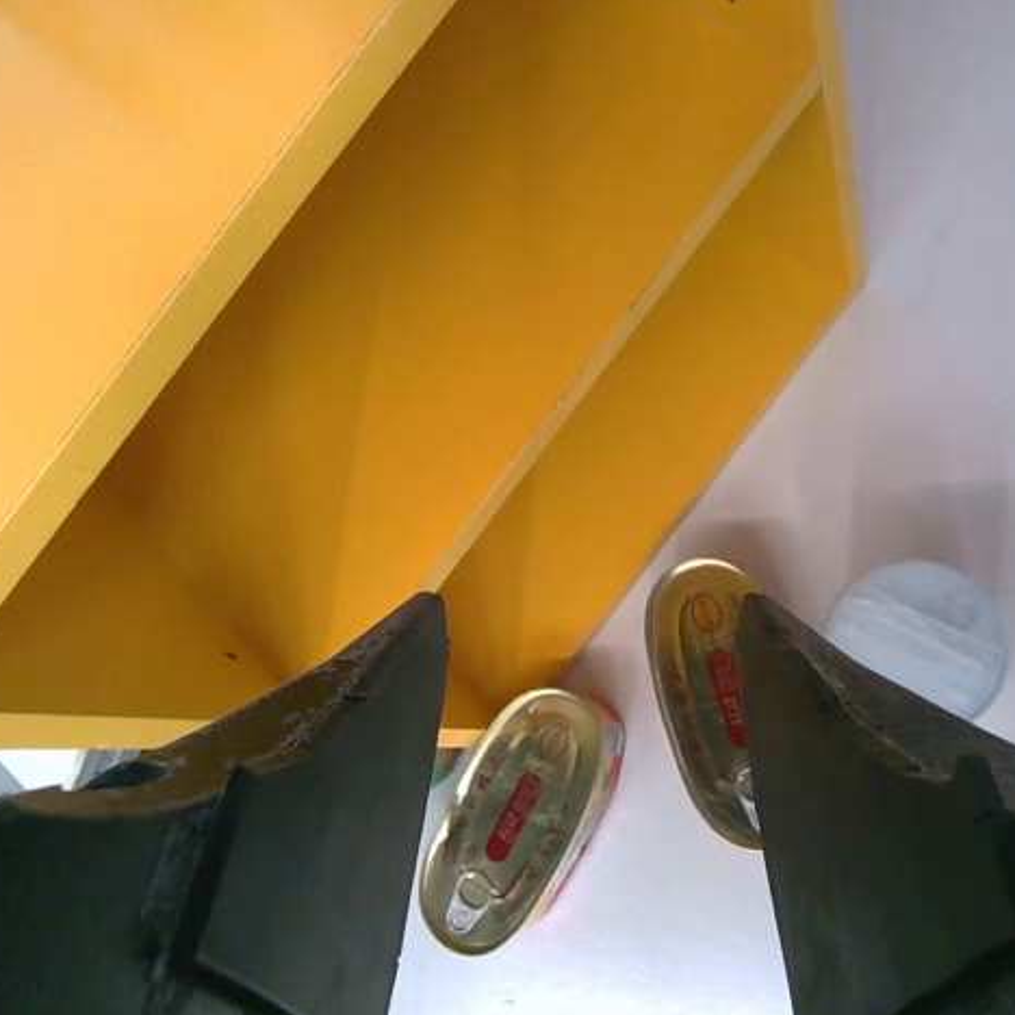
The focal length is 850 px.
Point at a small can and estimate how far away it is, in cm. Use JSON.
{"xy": [532, 797], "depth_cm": 45.0}
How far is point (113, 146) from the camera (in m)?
0.206
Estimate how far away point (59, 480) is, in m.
0.188
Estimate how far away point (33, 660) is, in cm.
23.9
